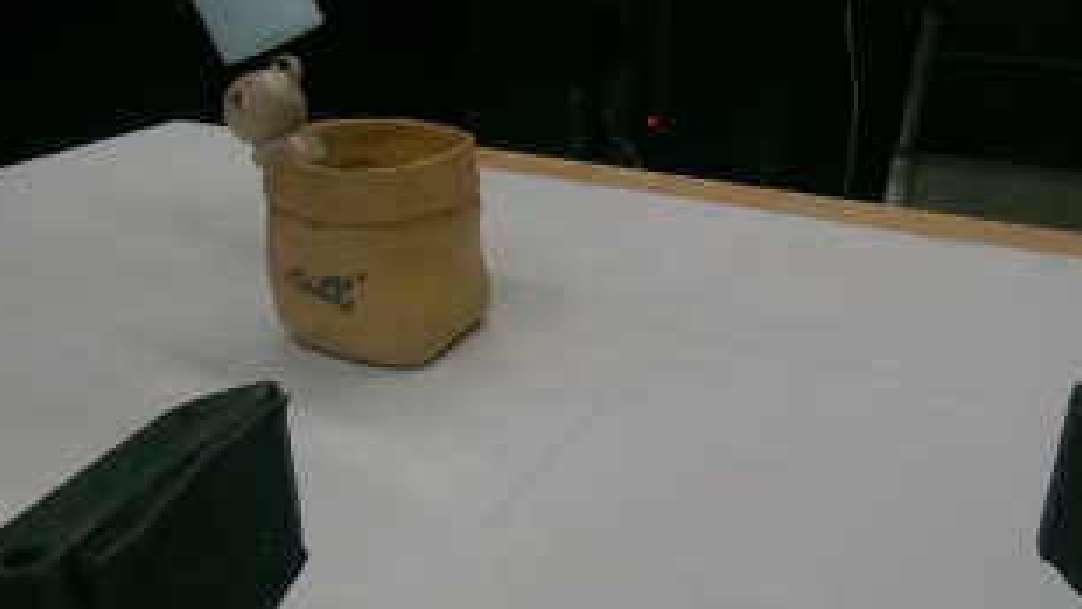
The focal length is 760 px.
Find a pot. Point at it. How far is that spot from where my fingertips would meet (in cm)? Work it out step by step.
Where the fingertips would meet: pixel (664, 432), depth ≈ 11.2 cm
Pot: pixel (376, 239), depth ≈ 26.0 cm
Ahead = object depth − fingertip depth = 26.0 − 11.2 = 14.8 cm
Right of the fingertips ≈ -8.7 cm
Down from the fingertips ≈ -5.7 cm
Distance = √(ahead² + right² + down²) = √(14.8² + (-8.7)² + (-5.7)²) = 18.1 cm
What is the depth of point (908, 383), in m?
0.273
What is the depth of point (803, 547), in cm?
20.5
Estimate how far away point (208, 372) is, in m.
0.290
